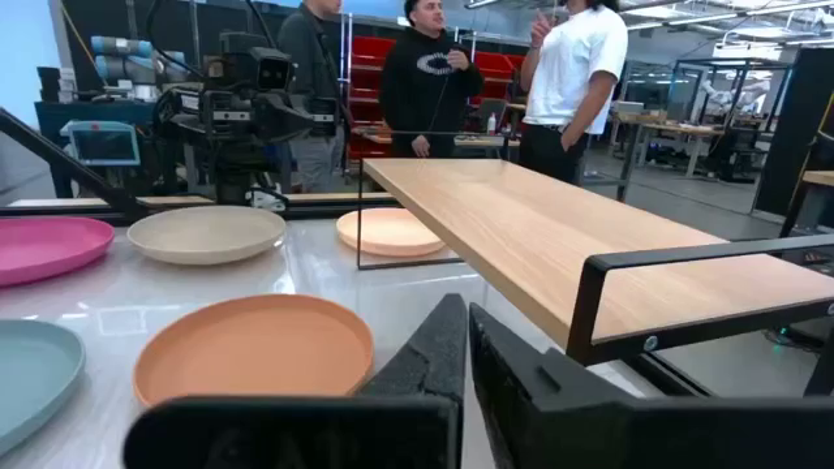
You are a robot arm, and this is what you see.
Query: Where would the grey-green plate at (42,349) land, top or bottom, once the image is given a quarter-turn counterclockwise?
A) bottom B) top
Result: A
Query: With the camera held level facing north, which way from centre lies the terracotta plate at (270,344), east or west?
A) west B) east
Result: A
